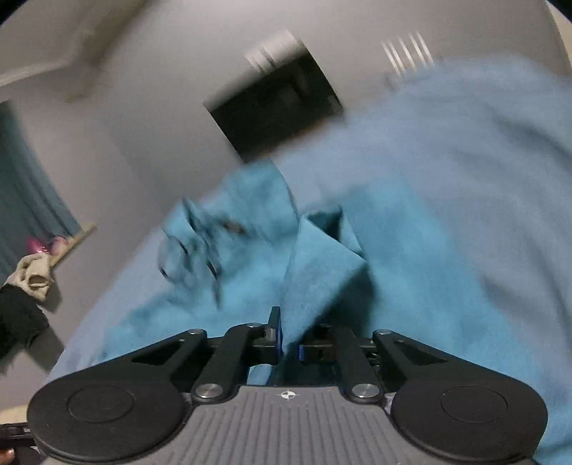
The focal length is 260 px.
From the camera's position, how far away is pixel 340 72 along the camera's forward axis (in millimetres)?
1427

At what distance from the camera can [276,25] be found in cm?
129.8

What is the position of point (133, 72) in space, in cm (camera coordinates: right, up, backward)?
(-129.8, 149.8, -157.9)

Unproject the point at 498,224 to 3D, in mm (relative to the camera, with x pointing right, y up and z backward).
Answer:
(202, 25, -193)

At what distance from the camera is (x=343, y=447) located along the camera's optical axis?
39mm

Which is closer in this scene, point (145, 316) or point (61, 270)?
point (145, 316)

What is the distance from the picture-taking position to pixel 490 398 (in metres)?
0.04

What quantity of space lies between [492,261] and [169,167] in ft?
7.67

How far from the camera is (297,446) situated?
4.0 centimetres

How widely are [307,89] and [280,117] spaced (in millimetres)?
259

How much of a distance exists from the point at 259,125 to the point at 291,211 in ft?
4.48

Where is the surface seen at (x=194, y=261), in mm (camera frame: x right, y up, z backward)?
(-170, -21, -464)

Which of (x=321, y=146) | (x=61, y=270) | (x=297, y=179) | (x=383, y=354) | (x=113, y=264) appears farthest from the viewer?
(x=113, y=264)

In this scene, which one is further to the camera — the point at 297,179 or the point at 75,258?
the point at 75,258

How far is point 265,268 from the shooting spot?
38.4 cm

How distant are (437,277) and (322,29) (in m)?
1.82

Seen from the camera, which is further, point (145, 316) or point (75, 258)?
point (75, 258)

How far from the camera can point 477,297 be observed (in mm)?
158

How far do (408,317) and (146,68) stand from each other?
7.896 ft

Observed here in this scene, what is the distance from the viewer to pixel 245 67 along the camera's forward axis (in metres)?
1.51

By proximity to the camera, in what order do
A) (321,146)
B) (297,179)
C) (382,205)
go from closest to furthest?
(382,205) < (297,179) < (321,146)

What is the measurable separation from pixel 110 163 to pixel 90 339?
6.609 feet

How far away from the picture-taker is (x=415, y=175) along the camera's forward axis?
33.7 cm
